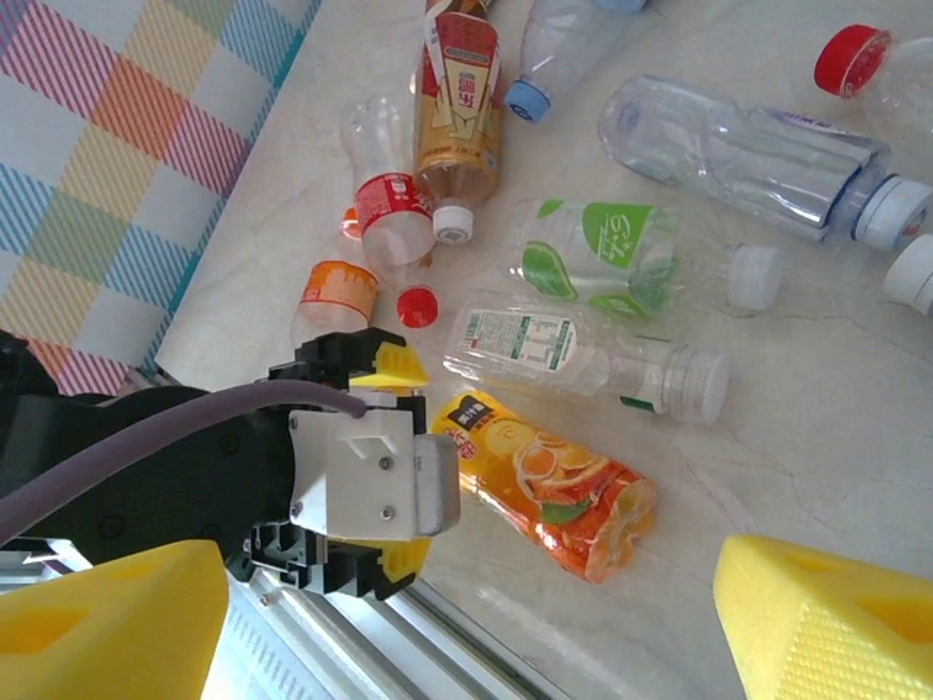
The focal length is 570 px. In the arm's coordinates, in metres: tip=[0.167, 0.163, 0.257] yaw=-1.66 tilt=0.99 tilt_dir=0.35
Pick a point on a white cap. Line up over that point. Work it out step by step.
White cap: at (892, 218)
Going straight down, the gripper lands at: (744, 583)
Error right in the image ≈ 0.099 m
Error up in the image ≈ 0.151 m
Image right, in the arm's axes = (cos(yaw), sin(yaw)) = (cos(-1.66), sin(-1.66)) = (-0.089, -0.996)
Image up, in the arm's axes = (-sin(yaw), cos(yaw)) = (0.996, -0.089)
Move = error right × image right + error up × image up = 0.099 × (-0.089, -0.996) + 0.151 × (0.996, -0.089) = (0.142, -0.112) m
Target = tip + move = (0.167, 0.163) + (0.142, -0.112) = (0.309, 0.051) m
Length of the move = √(0.142² + (-0.112)²) = 0.181 m
Lined up already (within 0.02 m)? 0.181 ≥ 0.02, so no
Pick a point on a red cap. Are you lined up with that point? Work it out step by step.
Red cap: at (850, 59)
Going straight down, the gripper lands at: (744, 583)
Error right in the image ≈ 0.104 m
Error up in the image ≈ 0.243 m
Image right, in the arm's axes = (cos(yaw), sin(yaw)) = (cos(-1.66), sin(-1.66)) = (-0.089, -0.996)
Image up, in the arm's axes = (-sin(yaw), cos(yaw)) = (0.996, -0.089)
Move = error right × image right + error up × image up = 0.104 × (-0.089, -0.996) + 0.243 × (0.996, -0.089) = (0.233, -0.125) m
Target = tip + move = (0.167, 0.163) + (0.233, -0.125) = (0.400, 0.038) m
Length of the move = √(0.233² + (-0.125)²) = 0.264 m
Lined up (within 0.02 m)? 0.264 ≥ 0.02, so no
